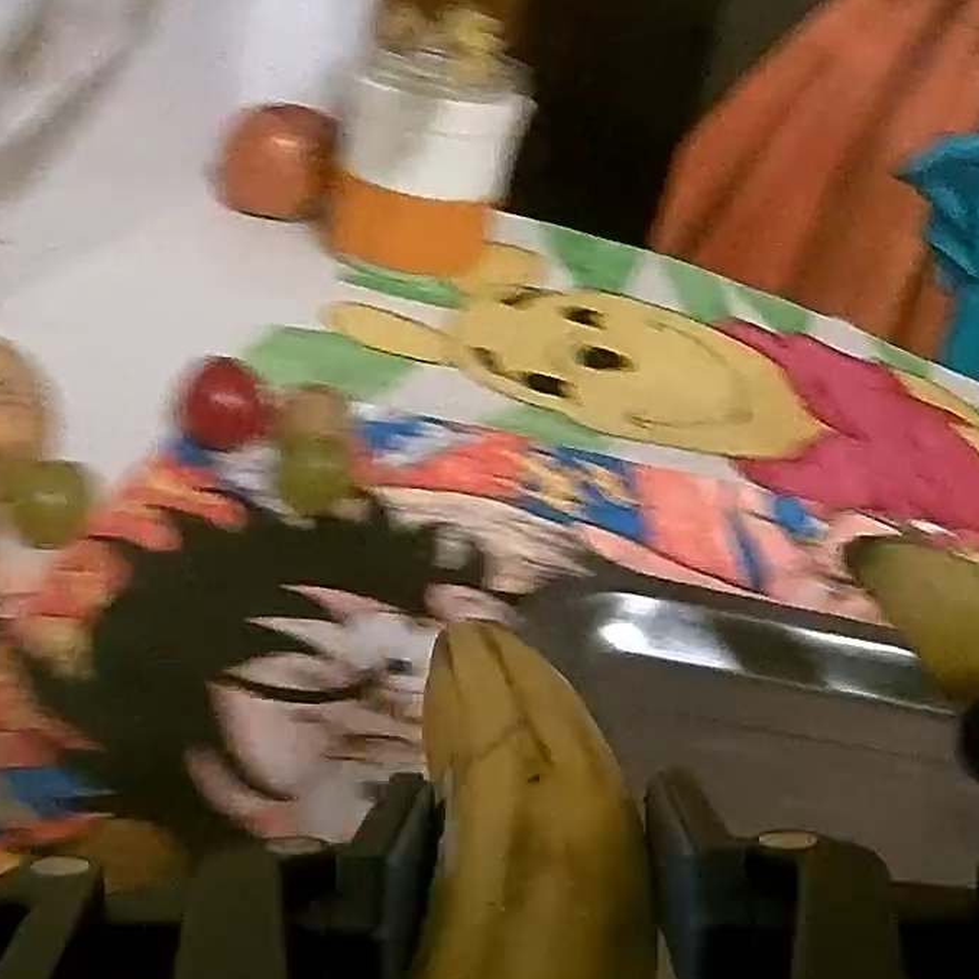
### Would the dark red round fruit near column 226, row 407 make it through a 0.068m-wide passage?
yes

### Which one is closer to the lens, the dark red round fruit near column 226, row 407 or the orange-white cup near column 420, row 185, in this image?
the dark red round fruit

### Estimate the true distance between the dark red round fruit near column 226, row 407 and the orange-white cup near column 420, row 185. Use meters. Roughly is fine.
0.19m

